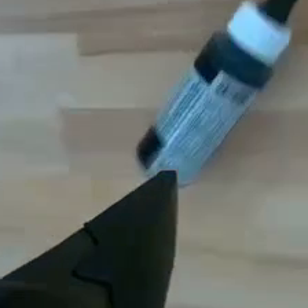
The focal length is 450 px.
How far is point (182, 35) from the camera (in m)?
0.231
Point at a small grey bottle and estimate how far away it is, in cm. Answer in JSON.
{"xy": [220, 78], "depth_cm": 19.9}
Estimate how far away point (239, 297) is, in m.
0.282
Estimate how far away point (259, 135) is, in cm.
24.0
